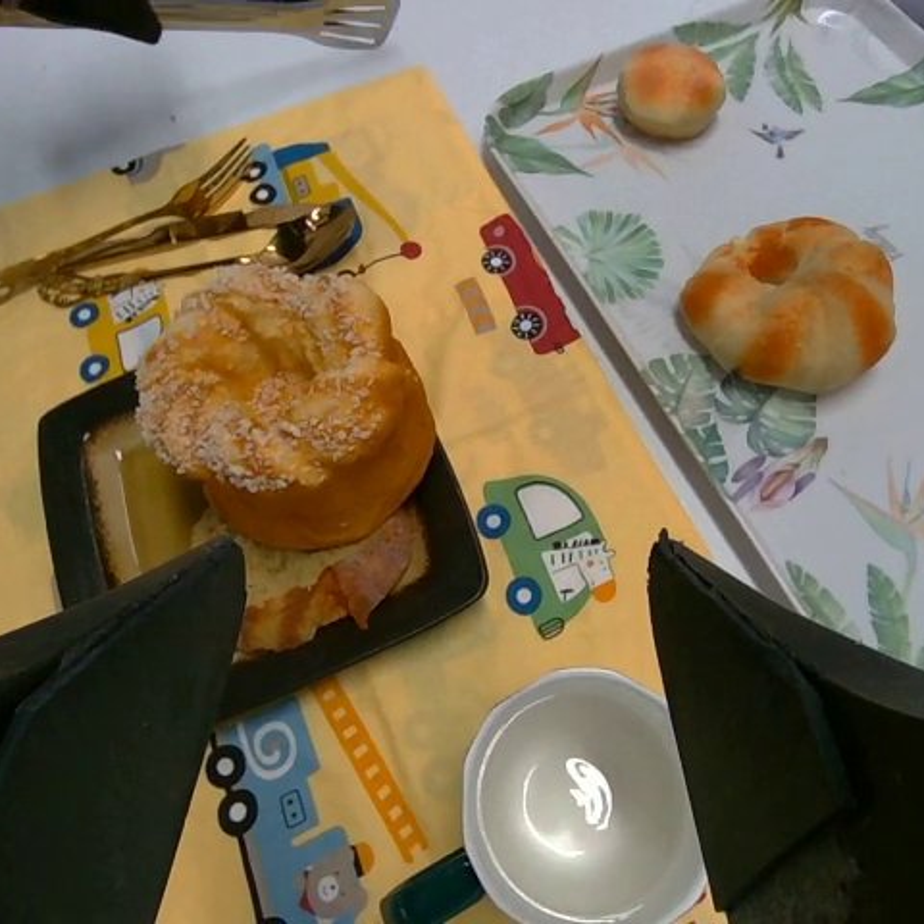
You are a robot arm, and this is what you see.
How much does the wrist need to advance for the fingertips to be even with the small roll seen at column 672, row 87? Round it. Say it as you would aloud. Forty centimetres.
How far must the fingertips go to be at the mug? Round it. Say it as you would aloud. Twenty-three centimetres.
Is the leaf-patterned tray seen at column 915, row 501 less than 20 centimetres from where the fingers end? No.
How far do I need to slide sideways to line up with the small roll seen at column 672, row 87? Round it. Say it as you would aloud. Twelve centimetres right.
